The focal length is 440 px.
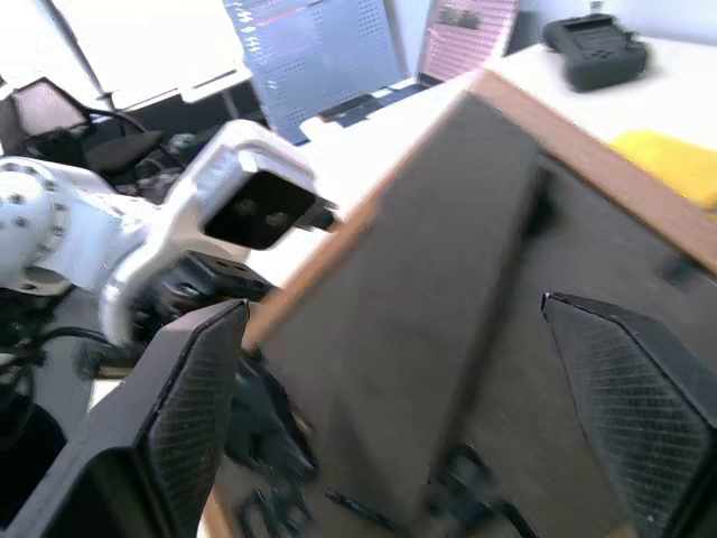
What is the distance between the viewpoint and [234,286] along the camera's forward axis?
18.8cm

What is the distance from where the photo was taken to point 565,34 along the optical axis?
2.073ft

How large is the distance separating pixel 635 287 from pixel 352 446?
0.107m

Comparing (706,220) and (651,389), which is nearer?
(651,389)

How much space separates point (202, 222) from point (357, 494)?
12.3 cm

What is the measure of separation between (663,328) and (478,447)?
0.081m

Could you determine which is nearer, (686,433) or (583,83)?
(686,433)

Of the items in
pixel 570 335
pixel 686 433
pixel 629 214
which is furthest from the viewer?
pixel 629 214

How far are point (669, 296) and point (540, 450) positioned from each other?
0.057m

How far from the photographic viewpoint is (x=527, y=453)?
131 mm

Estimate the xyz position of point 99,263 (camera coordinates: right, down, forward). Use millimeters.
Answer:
(-125, -2, 216)

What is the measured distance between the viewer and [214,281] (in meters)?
0.185

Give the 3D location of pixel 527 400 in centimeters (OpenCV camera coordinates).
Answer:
(5.3, 4.0, 13.3)

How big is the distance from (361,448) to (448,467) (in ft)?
0.105

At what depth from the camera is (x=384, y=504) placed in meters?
0.149

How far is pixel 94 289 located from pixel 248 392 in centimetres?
11.2

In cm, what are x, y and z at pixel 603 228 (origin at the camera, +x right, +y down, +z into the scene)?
(7.7, -1.2, 13.4)

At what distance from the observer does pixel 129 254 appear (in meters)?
0.206

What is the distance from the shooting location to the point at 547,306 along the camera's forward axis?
0.105m

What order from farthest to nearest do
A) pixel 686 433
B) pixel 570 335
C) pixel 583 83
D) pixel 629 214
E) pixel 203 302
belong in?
pixel 583 83
pixel 203 302
pixel 629 214
pixel 570 335
pixel 686 433

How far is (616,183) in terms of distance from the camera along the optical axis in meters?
0.134

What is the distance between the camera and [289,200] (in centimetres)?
19.1
